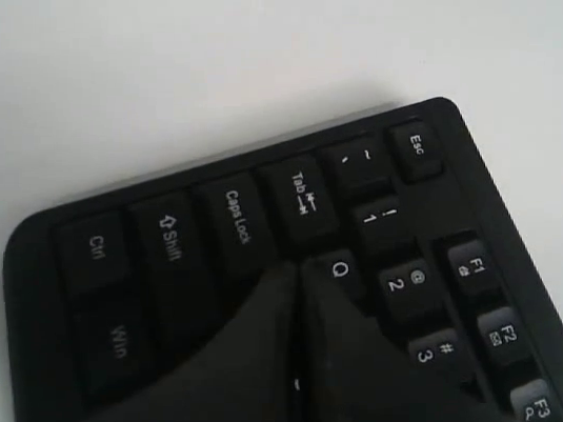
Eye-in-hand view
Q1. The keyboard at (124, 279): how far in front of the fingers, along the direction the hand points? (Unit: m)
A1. approx. 0.018 m

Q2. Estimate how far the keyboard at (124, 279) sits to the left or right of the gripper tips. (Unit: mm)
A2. left 45 mm

